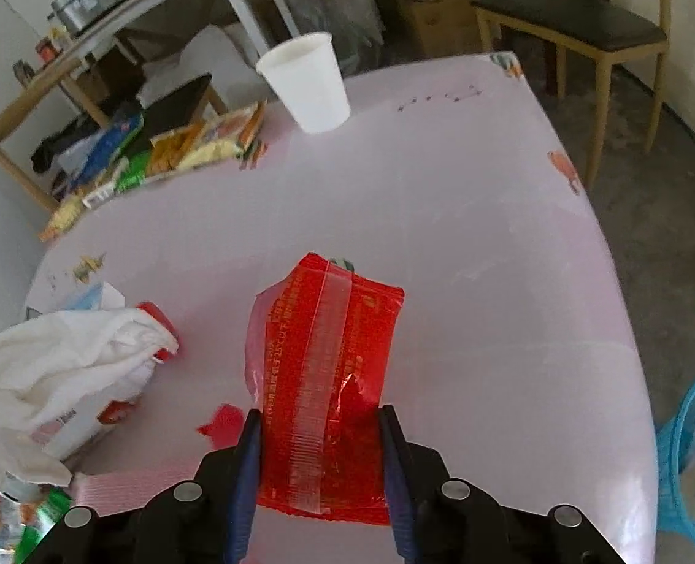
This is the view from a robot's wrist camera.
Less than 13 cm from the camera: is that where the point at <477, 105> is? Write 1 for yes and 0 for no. 0
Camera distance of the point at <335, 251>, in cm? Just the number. 22.6
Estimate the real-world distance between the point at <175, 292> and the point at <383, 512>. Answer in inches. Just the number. 8.5
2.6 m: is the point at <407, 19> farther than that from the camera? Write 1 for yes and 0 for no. 0
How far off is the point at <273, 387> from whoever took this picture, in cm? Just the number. 11.1
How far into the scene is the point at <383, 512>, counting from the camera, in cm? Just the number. 10.1
